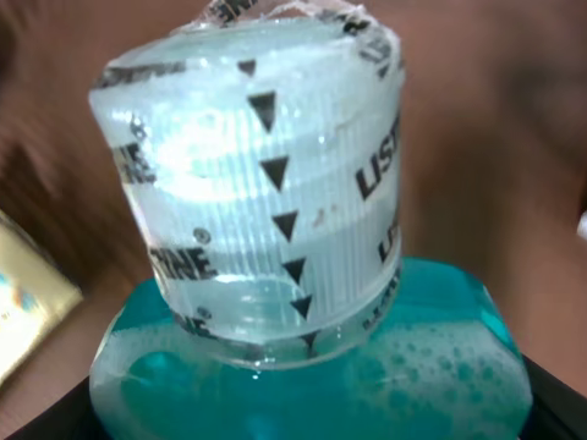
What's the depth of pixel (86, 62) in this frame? 31.0 centimetres.
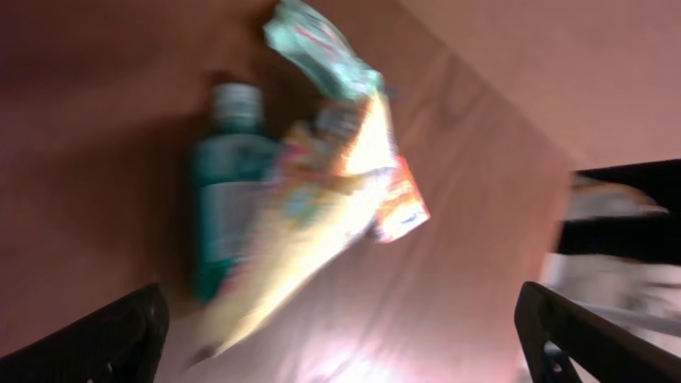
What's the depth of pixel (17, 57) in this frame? 25.3 centimetres.
